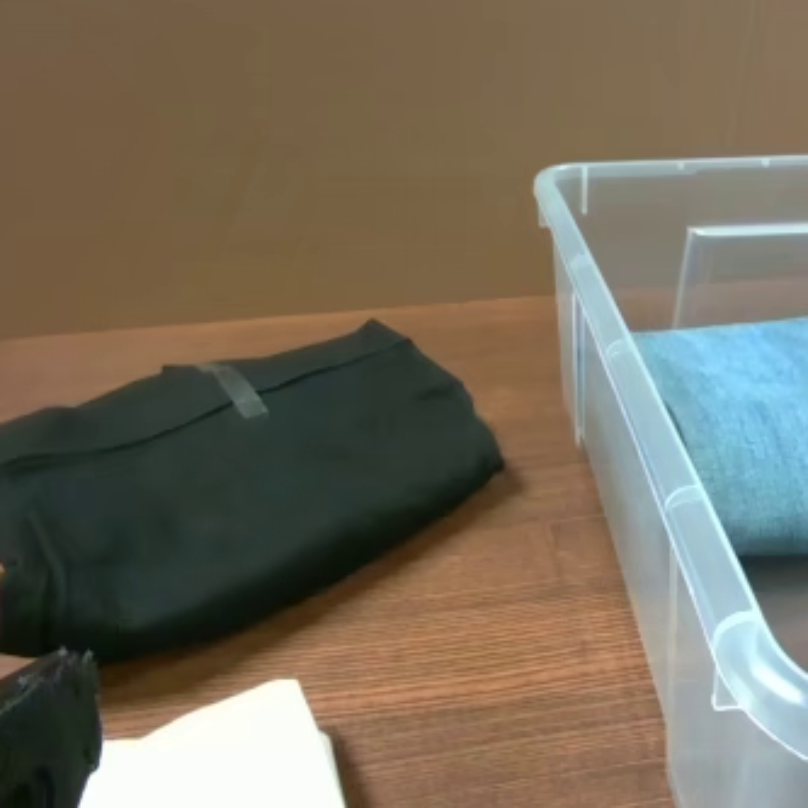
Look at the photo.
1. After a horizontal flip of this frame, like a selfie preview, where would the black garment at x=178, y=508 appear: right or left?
Right.
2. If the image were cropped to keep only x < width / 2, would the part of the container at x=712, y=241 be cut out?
Yes.
